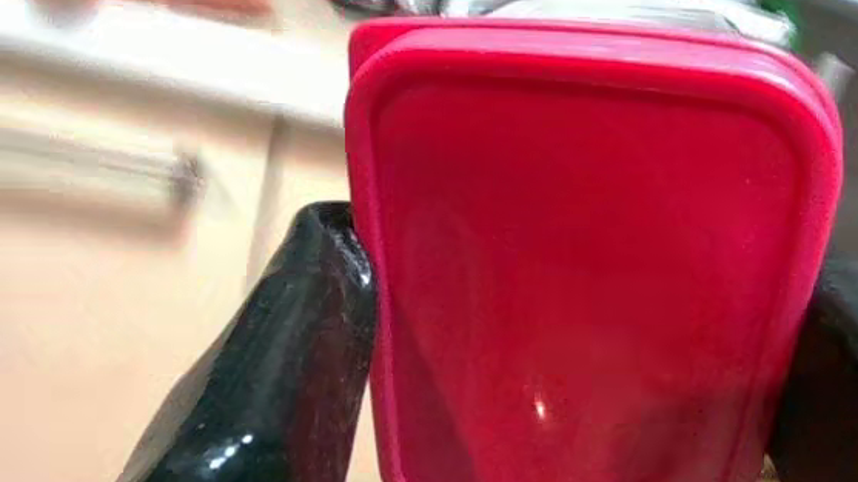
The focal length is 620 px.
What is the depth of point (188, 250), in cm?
44.0
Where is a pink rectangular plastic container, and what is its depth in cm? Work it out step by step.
Pixel: (593, 205)
Endpoints: (380, 286), (804, 304)
Span in the image = √((804 − 380)² + (304 − 286)²) = 424 px
True span ≈ 5.4 cm
Distance from the camera = focal length × true span ÷ span in the image = 620 × 5.4 ÷ 424 = 7.9 cm
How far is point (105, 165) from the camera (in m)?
0.404
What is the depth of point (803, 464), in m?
0.072
